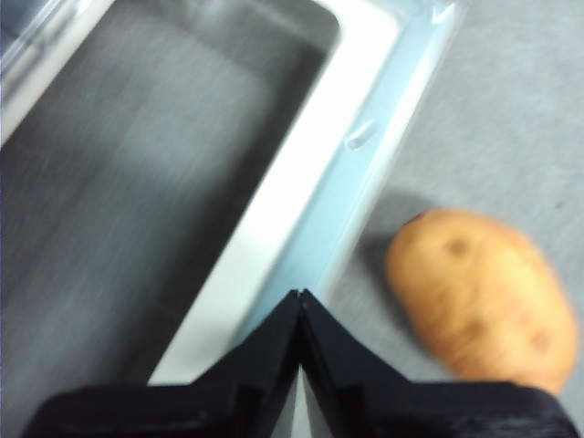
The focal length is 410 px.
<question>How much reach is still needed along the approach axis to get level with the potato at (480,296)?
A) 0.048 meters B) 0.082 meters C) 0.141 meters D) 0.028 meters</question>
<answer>A) 0.048 meters</answer>
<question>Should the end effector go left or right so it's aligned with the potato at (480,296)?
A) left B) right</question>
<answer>B) right</answer>
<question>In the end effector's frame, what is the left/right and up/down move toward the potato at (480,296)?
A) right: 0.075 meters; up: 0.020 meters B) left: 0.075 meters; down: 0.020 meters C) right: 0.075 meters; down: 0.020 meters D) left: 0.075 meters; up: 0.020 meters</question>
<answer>C) right: 0.075 meters; down: 0.020 meters</answer>
